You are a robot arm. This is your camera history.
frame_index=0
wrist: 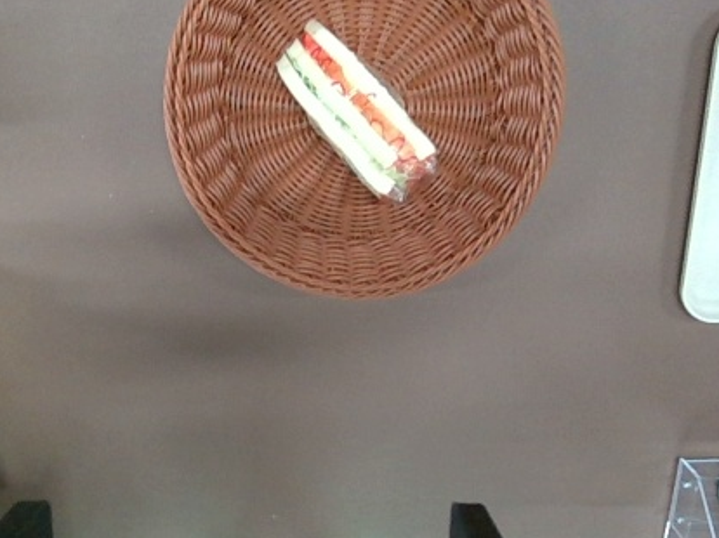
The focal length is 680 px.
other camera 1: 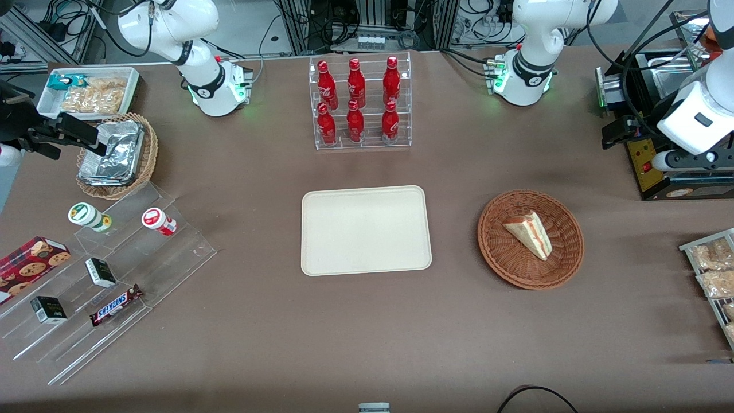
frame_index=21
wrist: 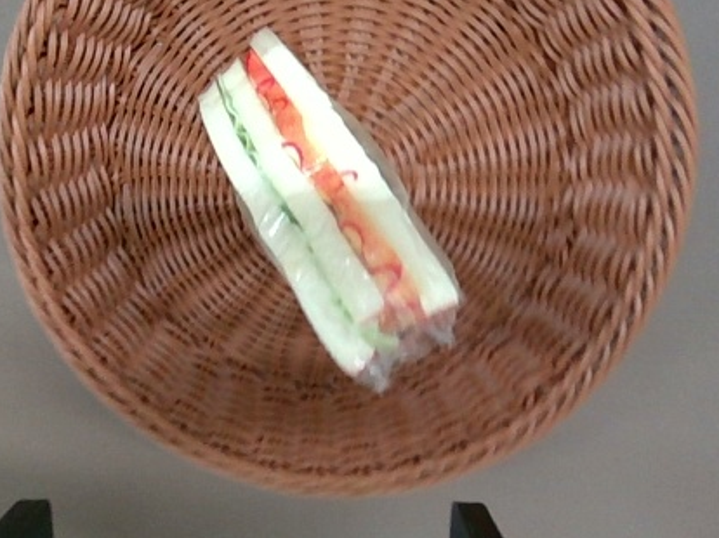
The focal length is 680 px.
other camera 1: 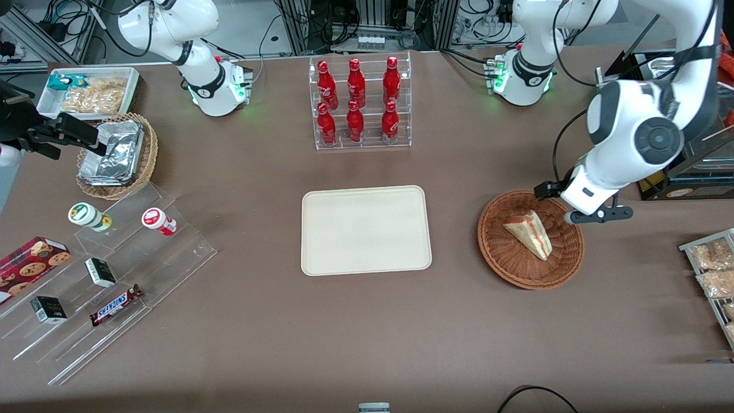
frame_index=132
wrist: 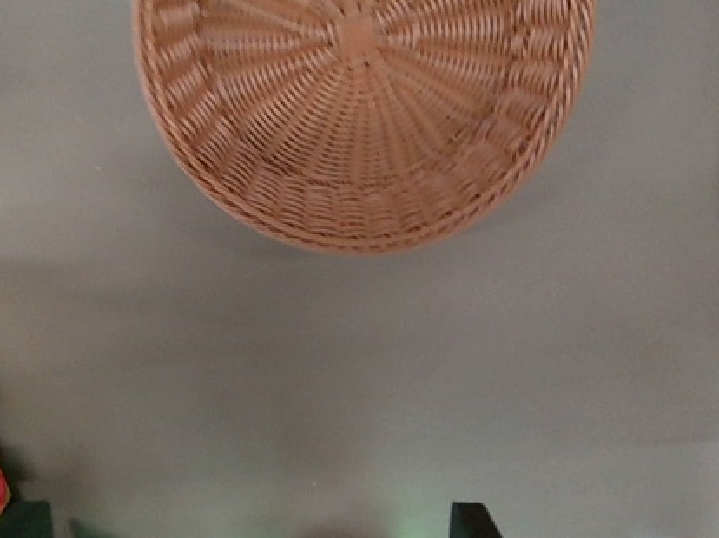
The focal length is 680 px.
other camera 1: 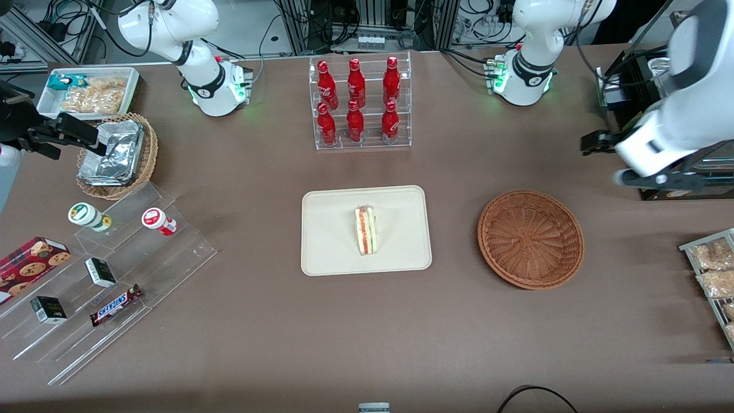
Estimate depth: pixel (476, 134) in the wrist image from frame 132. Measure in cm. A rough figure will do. 50
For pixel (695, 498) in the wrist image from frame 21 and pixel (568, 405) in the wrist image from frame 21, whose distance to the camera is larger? pixel (695, 498) in the wrist image from frame 21
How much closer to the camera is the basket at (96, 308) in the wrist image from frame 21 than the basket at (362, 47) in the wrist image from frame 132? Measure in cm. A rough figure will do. 17
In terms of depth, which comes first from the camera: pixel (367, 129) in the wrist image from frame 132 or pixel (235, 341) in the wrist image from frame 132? pixel (367, 129) in the wrist image from frame 132
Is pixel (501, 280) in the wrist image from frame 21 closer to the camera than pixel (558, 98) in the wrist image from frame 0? yep
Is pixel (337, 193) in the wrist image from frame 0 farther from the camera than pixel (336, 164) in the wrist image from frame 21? yep
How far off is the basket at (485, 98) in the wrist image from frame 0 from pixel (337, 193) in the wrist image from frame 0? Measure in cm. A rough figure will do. 14
